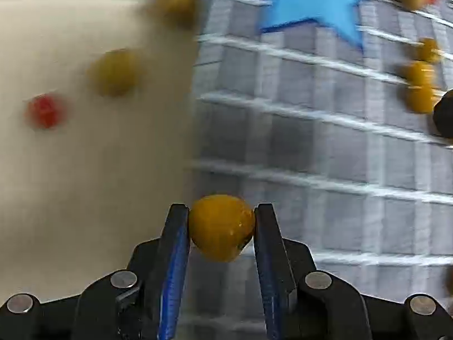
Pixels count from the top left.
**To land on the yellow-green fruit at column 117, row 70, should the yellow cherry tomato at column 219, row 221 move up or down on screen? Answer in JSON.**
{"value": "up"}

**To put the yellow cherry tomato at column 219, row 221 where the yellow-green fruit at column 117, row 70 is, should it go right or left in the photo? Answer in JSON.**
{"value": "left"}

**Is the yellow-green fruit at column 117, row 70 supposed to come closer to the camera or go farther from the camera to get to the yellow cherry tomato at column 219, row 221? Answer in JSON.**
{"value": "closer"}

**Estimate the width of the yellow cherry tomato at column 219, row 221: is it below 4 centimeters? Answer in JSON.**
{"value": true}

